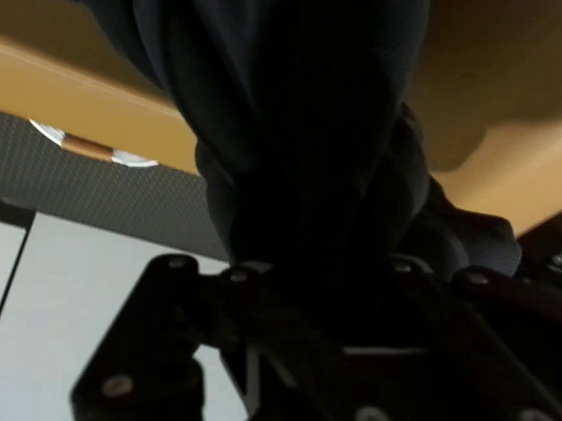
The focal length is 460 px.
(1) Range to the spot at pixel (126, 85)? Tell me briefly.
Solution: The camera sees the spot at pixel (126, 85) at a depth of 21 inches.
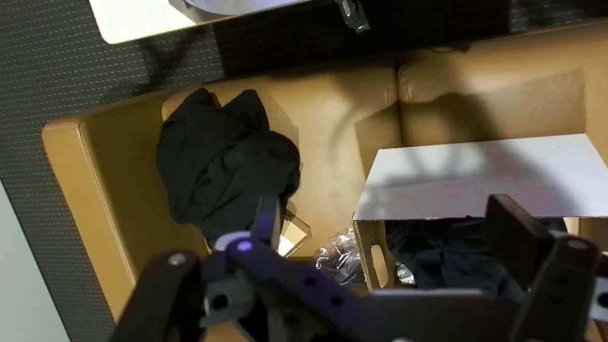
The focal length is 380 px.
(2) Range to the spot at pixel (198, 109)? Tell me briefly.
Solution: The camera sees the spot at pixel (198, 109) at a depth of 32 inches.
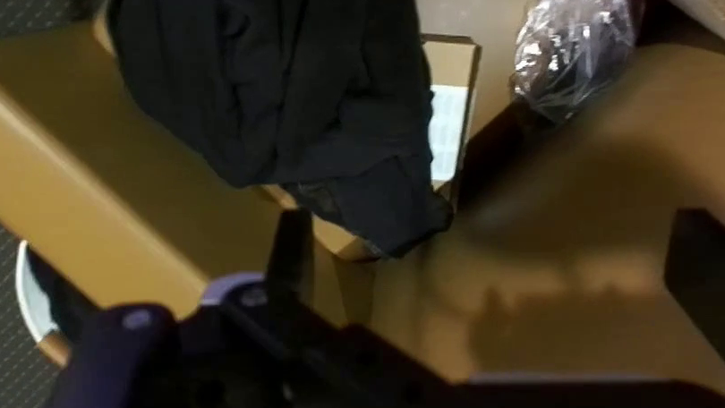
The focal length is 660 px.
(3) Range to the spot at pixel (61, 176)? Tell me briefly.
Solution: The camera sees the spot at pixel (61, 176) at a depth of 25 inches.
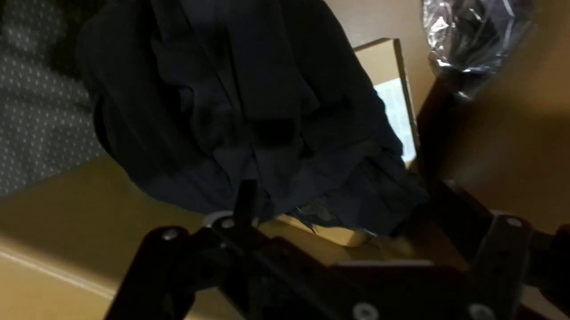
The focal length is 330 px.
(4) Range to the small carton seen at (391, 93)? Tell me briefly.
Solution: The camera sees the small carton seen at (391, 93) at a depth of 18 inches.
